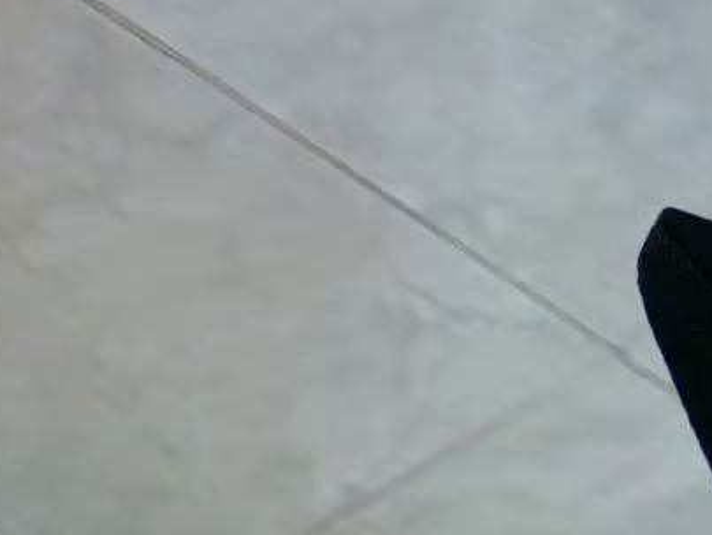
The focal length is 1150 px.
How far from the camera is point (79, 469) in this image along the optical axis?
1.472ft

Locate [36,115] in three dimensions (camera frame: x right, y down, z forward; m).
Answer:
(-0.088, -0.042, 0.307)

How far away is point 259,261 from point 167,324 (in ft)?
0.143

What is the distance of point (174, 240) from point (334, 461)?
151 millimetres

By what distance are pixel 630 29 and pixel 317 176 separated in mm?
91

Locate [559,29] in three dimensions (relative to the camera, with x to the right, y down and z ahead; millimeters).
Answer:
(50, -61, 315)

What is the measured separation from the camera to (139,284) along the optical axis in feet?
1.211

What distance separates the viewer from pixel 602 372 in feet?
1.453

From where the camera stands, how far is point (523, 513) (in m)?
0.521

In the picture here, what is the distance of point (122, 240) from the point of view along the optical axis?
35.1 centimetres

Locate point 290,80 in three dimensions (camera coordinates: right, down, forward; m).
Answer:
(-0.019, -0.050, 0.313)

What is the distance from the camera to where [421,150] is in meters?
0.342

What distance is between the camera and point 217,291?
0.376 m

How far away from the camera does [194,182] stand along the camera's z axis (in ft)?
1.107

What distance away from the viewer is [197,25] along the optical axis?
11.57 inches

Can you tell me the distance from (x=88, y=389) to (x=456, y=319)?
13.3cm

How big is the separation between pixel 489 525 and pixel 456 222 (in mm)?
206

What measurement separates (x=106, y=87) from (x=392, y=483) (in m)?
0.246
